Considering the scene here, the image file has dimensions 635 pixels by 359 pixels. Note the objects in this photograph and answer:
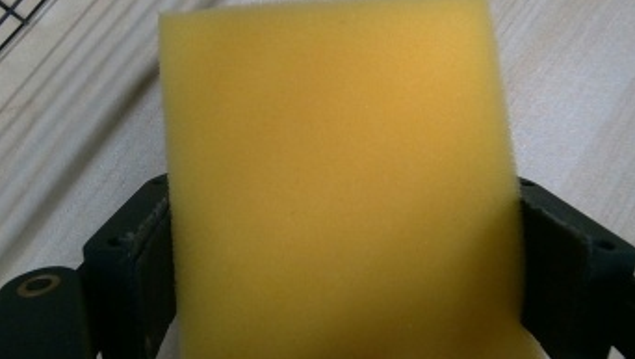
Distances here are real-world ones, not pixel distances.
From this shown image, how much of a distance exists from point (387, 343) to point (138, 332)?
4.6 centimetres

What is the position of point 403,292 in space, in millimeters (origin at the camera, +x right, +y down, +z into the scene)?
(17, 22, 80)

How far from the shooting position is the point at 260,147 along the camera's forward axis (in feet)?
0.258

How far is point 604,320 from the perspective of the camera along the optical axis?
0.227 feet

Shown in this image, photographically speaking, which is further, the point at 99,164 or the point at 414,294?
the point at 99,164

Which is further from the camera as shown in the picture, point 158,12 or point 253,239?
point 158,12

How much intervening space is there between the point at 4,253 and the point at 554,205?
131 millimetres

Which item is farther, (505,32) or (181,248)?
(505,32)

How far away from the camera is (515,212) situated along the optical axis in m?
0.084

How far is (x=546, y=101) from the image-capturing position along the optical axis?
11.8 cm

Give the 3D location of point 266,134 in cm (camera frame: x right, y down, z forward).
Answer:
(-1.0, -0.9, 7.9)

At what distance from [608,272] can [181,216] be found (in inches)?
2.97

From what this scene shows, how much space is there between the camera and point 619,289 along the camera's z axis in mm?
67

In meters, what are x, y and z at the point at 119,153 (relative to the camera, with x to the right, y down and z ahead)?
(-0.054, -0.007, 0.107)

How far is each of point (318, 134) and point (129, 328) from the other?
0.156 ft

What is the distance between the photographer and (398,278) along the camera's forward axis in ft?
0.261

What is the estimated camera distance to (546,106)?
0.388ft

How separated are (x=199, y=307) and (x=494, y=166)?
0.215 feet

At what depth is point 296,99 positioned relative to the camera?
0.079 m

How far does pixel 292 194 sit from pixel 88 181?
0.063m

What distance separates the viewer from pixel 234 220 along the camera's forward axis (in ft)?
0.257
